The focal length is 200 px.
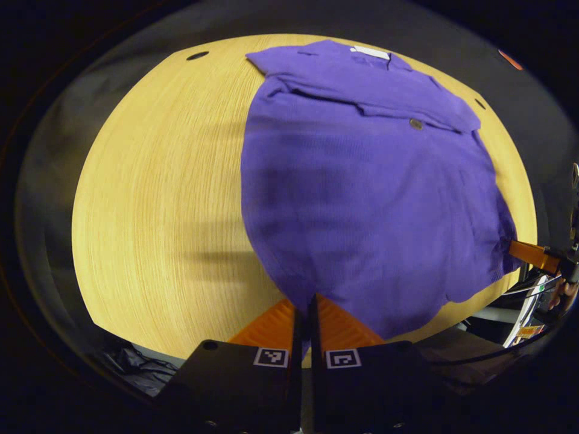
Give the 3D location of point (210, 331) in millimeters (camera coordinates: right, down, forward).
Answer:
(-83, 131, 152)

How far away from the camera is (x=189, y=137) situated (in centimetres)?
18.9

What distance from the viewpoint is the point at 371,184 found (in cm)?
17.4

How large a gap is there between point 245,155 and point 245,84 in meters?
0.158

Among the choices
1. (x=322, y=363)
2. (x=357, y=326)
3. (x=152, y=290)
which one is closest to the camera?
(x=322, y=363)

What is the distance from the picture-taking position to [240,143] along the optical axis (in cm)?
18.9

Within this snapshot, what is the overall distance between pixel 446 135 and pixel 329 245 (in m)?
0.286

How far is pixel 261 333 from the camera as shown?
0.087 metres

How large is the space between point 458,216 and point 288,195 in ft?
0.743

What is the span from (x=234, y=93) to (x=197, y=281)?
26.5cm

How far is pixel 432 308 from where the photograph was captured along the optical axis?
16.6 cm

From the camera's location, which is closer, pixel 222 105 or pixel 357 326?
pixel 357 326

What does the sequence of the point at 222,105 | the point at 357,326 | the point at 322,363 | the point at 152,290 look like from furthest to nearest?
the point at 222,105, the point at 152,290, the point at 357,326, the point at 322,363

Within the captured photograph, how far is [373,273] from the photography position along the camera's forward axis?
161mm

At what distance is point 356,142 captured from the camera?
18.1cm

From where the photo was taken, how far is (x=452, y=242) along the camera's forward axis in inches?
7.15

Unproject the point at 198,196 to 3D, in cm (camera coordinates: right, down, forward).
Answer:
(-9.1, -2.3, 17.6)

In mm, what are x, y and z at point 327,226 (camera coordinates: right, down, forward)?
(32, 9, 162)

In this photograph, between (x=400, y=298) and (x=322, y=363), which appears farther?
(x=400, y=298)

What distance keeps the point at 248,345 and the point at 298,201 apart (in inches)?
5.07

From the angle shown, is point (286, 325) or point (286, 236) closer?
point (286, 325)

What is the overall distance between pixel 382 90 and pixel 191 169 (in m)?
0.286

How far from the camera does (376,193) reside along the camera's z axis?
0.173 meters
